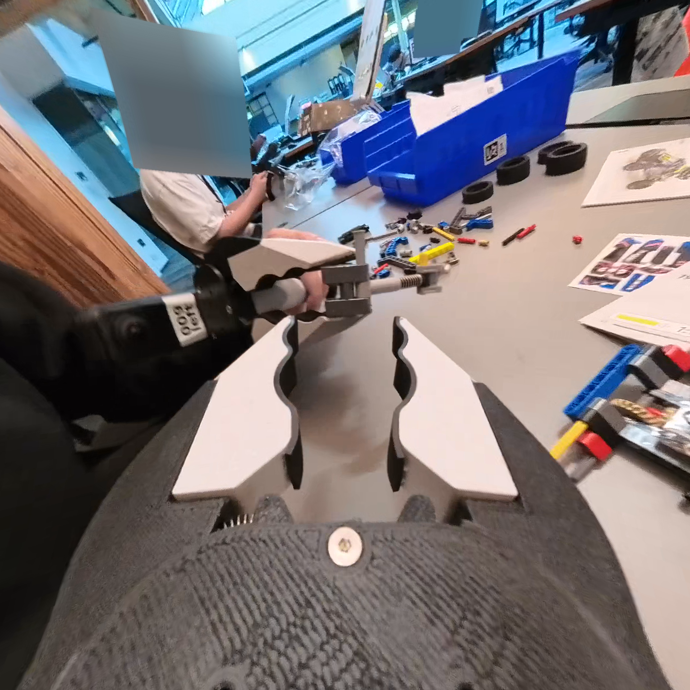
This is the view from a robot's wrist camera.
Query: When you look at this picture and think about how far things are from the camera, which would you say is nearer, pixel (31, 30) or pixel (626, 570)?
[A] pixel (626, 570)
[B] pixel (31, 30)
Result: [A]
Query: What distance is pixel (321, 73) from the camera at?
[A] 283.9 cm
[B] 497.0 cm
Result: [B]
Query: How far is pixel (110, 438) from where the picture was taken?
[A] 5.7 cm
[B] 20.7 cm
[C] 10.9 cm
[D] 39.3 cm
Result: [D]
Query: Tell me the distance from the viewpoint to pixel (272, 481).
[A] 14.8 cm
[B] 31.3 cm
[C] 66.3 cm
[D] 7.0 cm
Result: [D]
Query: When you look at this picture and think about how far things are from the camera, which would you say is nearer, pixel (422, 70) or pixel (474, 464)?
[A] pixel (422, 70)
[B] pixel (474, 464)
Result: [B]
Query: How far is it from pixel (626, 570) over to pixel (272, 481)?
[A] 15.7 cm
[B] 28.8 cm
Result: [A]
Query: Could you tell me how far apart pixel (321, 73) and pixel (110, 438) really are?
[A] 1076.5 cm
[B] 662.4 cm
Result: [B]
